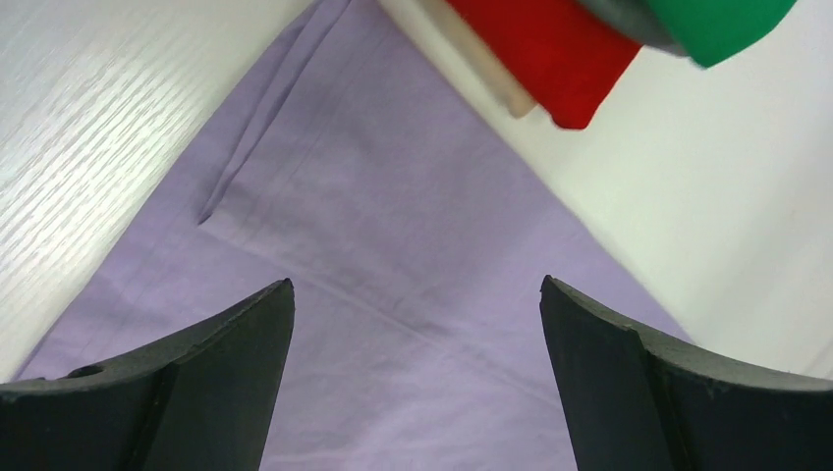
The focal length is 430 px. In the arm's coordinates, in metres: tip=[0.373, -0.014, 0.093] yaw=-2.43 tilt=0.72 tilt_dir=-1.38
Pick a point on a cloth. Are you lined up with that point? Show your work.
Cloth: at (380, 203)
Where the gripper would land if it went straight down: (355, 235)
Gap right in the picture ≈ 0.013 m
Gap up in the picture ≈ 0.015 m
Picture right, in the arm's axes = (cos(yaw), sin(yaw)) = (cos(-2.43), sin(-2.43)) = (-0.757, -0.653)
Picture up, in the arm's axes = (-sin(yaw), cos(yaw)) = (0.653, -0.757)
Move = gap right × picture right + gap up × picture up = 0.013 × (-0.757, -0.653) + 0.015 × (0.653, -0.757) = (0.000, -0.020) m
Target = tip + move = (0.373, -0.014) + (0.000, -0.020) = (0.373, -0.034) m
Distance to move = √(0.000² + (-0.020)²) = 0.02000 m
Lined up (within 0.02 m)? 0.02000 ≥ 0.02, so no
